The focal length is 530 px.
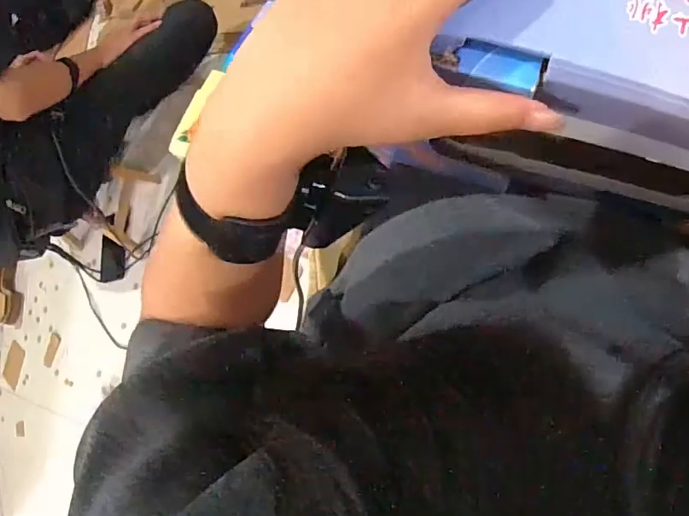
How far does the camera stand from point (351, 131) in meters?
0.20

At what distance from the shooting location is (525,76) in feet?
0.68

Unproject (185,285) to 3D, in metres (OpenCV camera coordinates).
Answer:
(-0.089, 0.014, 0.281)

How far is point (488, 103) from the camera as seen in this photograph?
0.21 meters

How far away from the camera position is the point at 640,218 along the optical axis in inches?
15.75

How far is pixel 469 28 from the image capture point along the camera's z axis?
20.5 cm

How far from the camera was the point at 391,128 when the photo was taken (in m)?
0.20

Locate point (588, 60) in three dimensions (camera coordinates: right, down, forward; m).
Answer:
(0.098, -0.086, 0.191)

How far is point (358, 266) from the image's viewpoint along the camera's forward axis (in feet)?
1.61

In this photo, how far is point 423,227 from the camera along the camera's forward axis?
45.5 centimetres

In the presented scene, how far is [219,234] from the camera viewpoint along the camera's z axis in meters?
0.24

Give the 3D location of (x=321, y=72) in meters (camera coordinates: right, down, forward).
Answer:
(-0.011, -0.067, 0.184)
